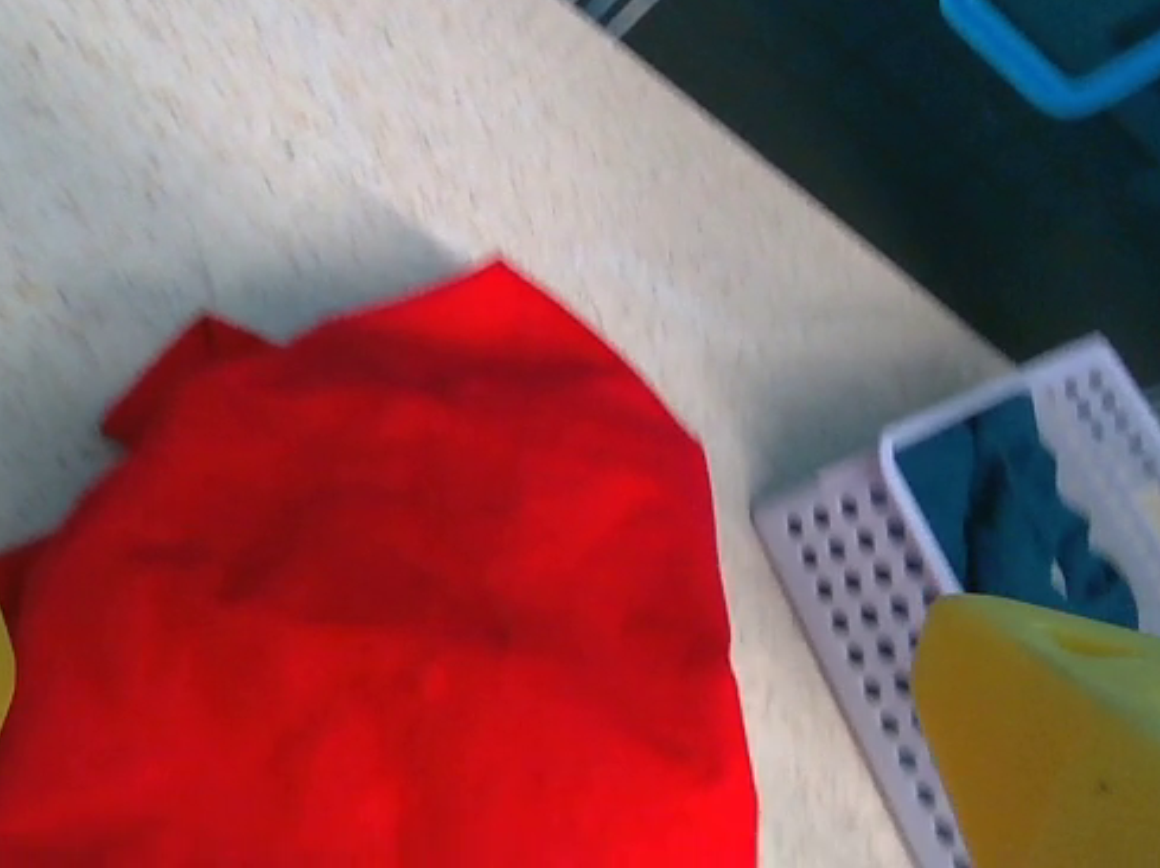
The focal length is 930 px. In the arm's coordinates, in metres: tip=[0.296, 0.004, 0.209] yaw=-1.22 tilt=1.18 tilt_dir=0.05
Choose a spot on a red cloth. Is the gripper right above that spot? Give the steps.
Red cloth: pixel (385, 608)
Going straight down, the gripper lands at: (71, 785)
Error right in the image ≈ 0.056 m
Error up in the image ≈ 0.039 m
Image right, in the arm's axes = (cos(yaw), sin(yaw)) = (cos(-1.22), sin(-1.22)) = (0.344, -0.939)
Image up, in the arm's axes = (-sin(yaw), cos(yaw)) = (0.939, 0.344)
Move = error right * image right + error up * image up = 0.056 * (0.344, -0.939) + 0.039 * (0.939, 0.344) = (0.056, -0.039) m
New position = tip + move = (0.296, 0.004) + (0.056, -0.039) = (0.352, -0.035) m
Length of the move = sqrt(0.056^2 + (-0.039)^2) = 0.068 m
Lined up (within 0.02 m)? 0.068 >= 0.02, so no
